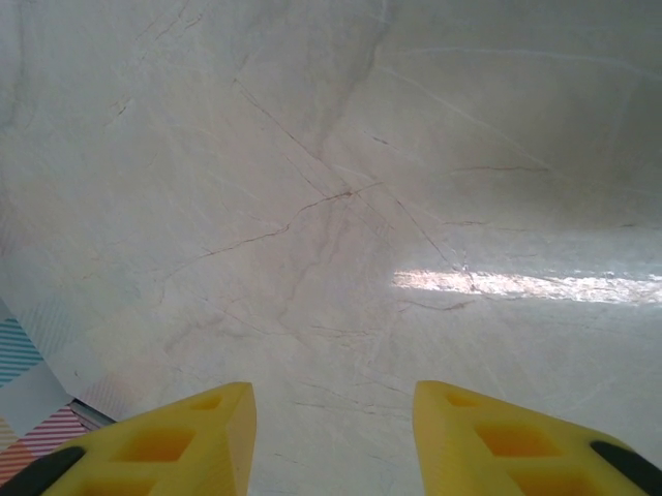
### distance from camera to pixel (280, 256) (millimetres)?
Around 178 mm.

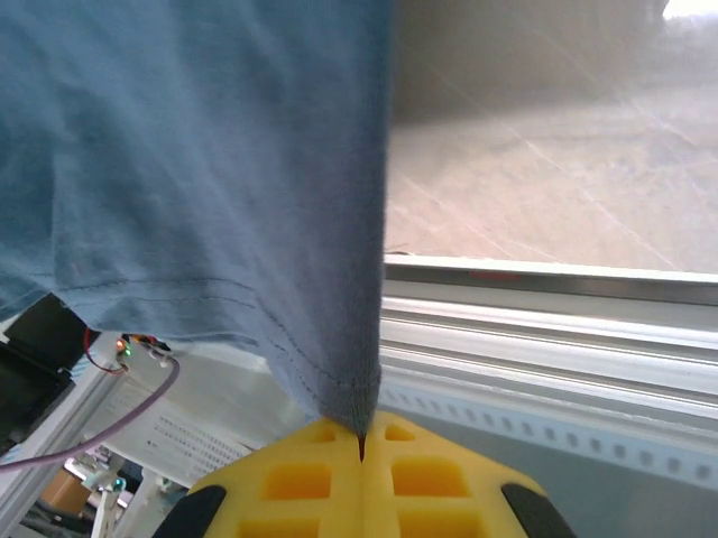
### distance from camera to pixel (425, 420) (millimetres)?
Around 307 mm.

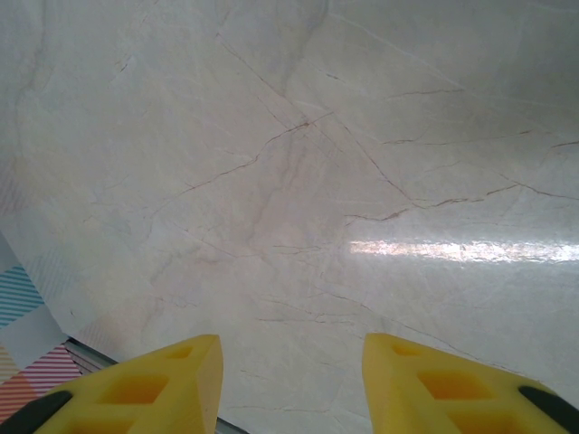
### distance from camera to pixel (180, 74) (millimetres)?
Around 182 mm.

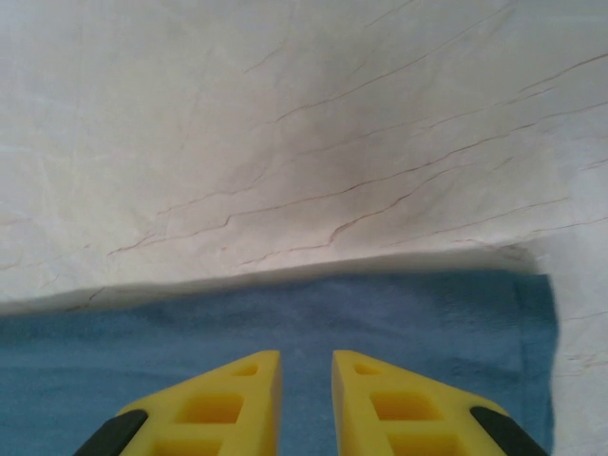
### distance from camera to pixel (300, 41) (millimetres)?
Around 101 mm.

